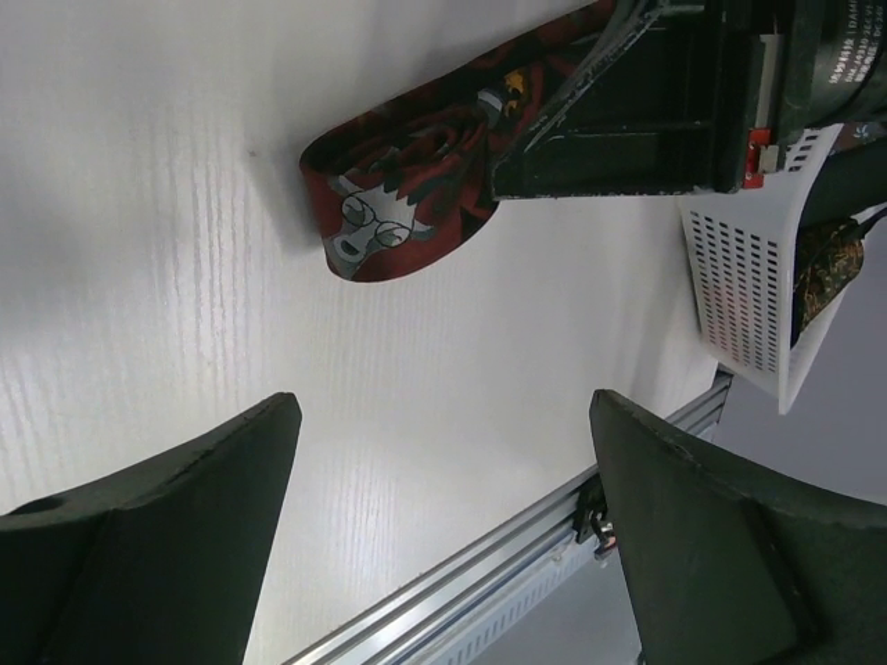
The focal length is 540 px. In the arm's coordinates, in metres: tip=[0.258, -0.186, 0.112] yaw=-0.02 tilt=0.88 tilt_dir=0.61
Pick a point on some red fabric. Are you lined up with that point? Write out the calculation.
Red fabric: pixel (395, 179)
Spot straight below the gripper: (260, 303)
Offset right in the picture ≈ 0.039 m
Offset up in the picture ≈ 0.048 m
Picture right, in the arm's axes = (cos(yaw), sin(yaw)) = (cos(-0.02), sin(-0.02)) = (1.000, -0.020)
Picture up, in the arm's axes = (-sin(yaw), cos(yaw)) = (0.020, 1.000)
Move = offset right × picture right + offset up × picture up = 0.039 × (1.000, -0.020) + 0.048 × (0.020, 1.000) = (0.040, 0.047) m
New position = tip + move = (0.258, -0.186) + (0.040, 0.047) = (0.298, -0.139) m
Length of the move = √(0.040² + 0.047²) = 0.062 m
Lined up (within 0.02 m)? 0.062 ≥ 0.02, so no
